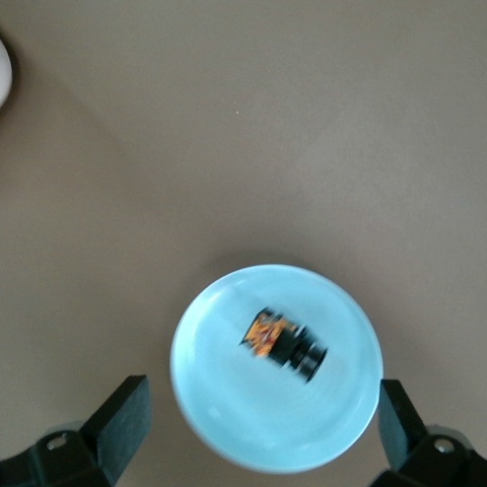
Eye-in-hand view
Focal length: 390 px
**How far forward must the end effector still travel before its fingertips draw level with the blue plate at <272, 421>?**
approx. 17.8 cm

